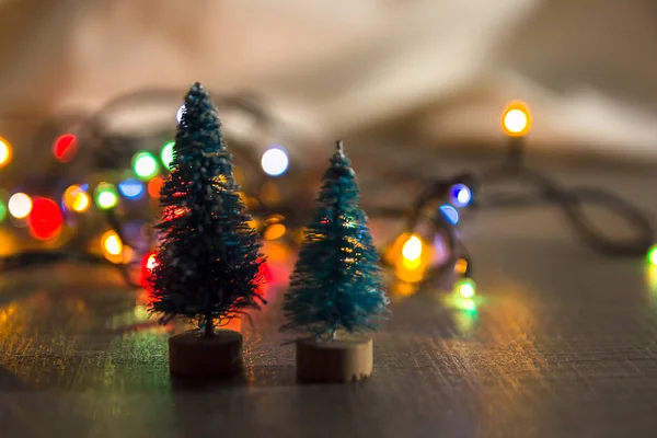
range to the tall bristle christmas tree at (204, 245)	333 millimetres
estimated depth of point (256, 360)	352 millimetres
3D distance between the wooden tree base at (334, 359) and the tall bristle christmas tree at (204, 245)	50 millimetres
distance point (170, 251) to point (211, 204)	19 millimetres
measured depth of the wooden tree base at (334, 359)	328 millimetres
